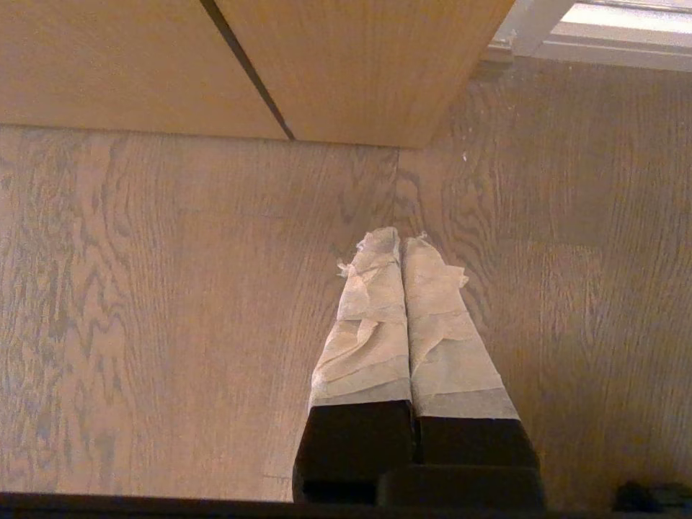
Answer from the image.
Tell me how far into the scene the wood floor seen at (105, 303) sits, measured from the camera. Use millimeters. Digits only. 585
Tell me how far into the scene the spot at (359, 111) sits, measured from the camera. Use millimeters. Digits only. 420
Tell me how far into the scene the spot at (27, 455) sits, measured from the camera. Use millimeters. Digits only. 595
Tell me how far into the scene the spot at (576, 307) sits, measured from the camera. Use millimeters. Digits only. 572
